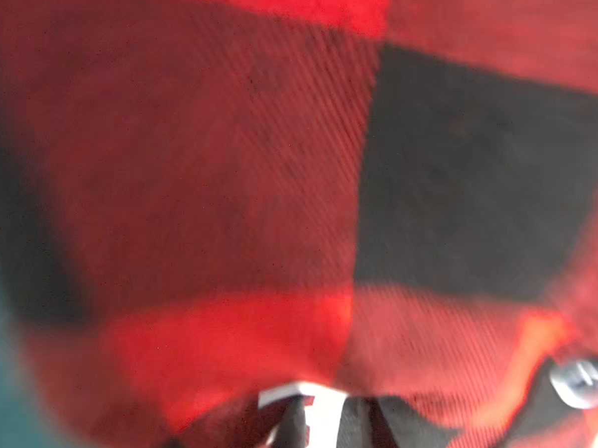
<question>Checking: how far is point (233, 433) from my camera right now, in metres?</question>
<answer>Approximately 0.095 m.</answer>
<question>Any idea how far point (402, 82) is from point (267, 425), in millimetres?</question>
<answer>My estimate is 89 mm.</answer>
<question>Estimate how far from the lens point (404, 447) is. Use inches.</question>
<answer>That's 3.8 in.</answer>
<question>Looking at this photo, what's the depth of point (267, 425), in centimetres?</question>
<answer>Its depth is about 9.5 cm.</answer>
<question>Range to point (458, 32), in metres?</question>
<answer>I'd say 0.048 m.</answer>
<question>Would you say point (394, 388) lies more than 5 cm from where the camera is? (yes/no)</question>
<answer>yes</answer>
